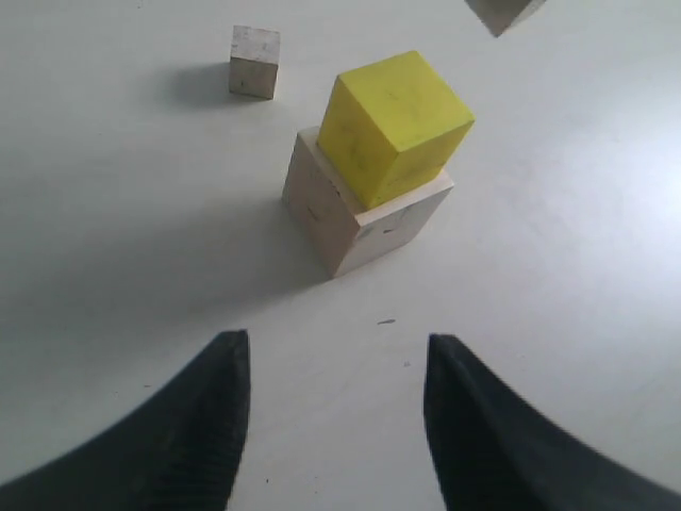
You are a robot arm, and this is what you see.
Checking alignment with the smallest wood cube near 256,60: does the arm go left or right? left
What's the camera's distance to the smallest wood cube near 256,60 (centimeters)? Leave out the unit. 42.2
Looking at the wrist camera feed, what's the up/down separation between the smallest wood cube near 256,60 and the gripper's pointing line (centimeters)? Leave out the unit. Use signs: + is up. +5.3
